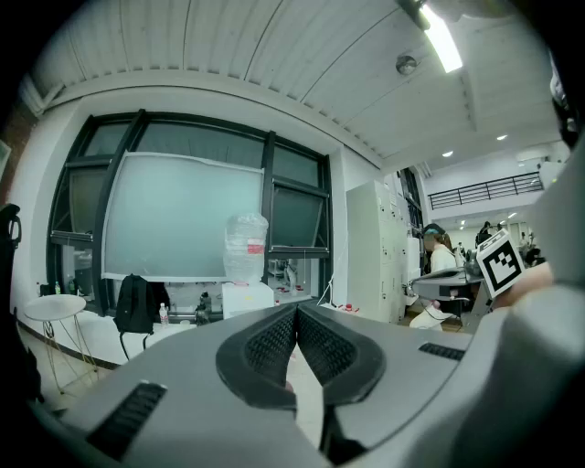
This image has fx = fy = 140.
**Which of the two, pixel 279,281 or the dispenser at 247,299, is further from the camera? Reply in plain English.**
Looks like pixel 279,281.

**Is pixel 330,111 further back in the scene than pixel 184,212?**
Yes

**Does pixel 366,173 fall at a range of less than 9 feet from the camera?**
Yes

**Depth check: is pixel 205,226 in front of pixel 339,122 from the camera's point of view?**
Yes

